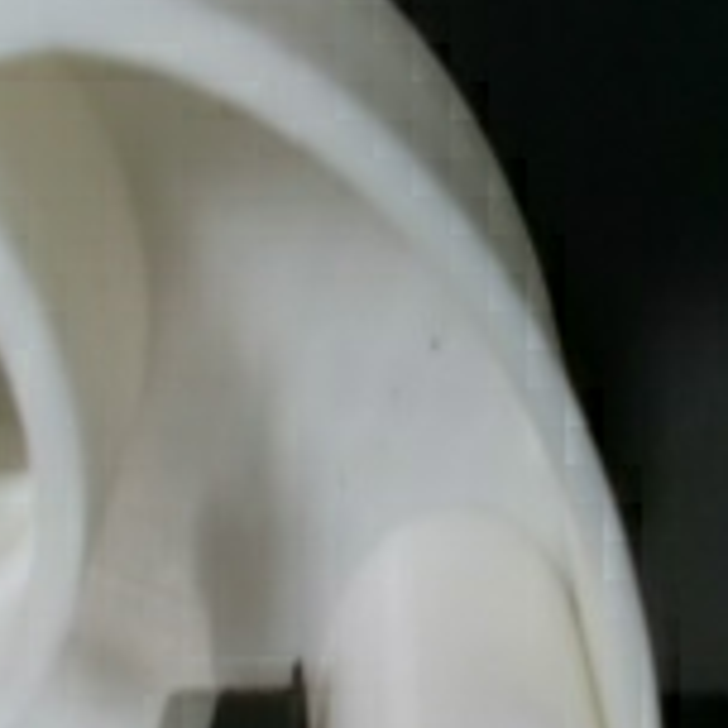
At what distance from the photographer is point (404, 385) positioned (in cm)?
7.4

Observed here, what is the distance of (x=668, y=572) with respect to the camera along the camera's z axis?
0.319 feet

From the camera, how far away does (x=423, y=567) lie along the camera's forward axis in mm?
73

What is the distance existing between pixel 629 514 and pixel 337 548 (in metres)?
0.041

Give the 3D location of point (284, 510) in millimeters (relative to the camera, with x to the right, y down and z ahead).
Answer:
(-8, 8, 78)

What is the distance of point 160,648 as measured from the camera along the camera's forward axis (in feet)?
0.264

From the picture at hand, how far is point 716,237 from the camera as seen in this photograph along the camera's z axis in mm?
86

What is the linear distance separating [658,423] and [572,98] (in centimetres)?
2.7

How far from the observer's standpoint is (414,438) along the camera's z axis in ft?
0.245

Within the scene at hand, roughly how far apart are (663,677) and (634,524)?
15 millimetres

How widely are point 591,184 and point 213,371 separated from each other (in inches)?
1.73

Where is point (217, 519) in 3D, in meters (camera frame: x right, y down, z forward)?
(-0.015, 0.009, 0.078)

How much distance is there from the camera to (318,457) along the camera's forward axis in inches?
3.00

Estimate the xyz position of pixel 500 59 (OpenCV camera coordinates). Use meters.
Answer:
(0.015, -0.019, 0.082)

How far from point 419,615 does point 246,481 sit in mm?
19

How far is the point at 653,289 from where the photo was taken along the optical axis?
0.289ft

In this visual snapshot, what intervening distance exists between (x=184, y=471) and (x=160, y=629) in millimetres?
11

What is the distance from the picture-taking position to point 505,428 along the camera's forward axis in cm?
7.3
